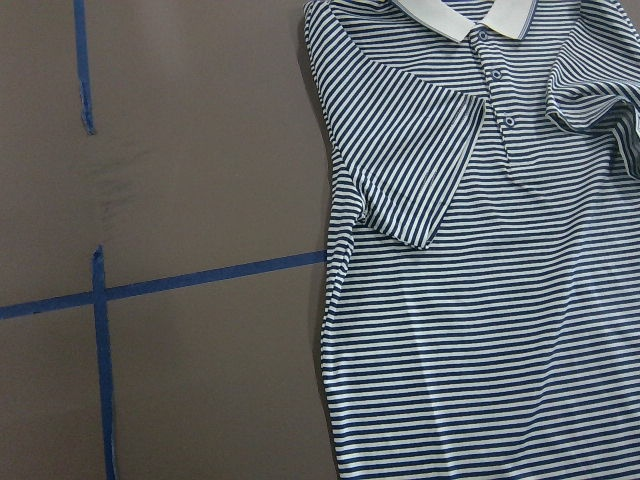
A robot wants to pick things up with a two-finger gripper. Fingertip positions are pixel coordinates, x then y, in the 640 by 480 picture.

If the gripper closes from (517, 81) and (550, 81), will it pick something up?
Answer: No

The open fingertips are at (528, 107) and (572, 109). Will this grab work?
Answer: Yes

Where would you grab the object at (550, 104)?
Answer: [[529, 92], [563, 94]]

